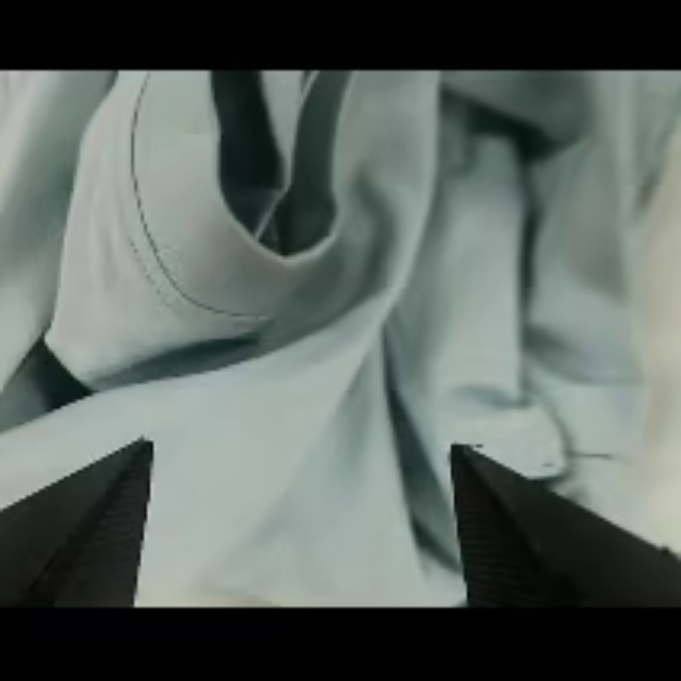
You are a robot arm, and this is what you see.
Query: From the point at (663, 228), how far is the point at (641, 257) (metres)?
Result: 0.011m
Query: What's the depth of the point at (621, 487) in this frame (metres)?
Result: 0.266m
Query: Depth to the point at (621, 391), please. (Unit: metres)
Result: 0.263m
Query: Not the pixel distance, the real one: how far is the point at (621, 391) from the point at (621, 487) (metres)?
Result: 0.033m
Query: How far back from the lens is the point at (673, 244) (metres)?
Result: 0.254m
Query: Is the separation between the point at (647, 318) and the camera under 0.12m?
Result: no
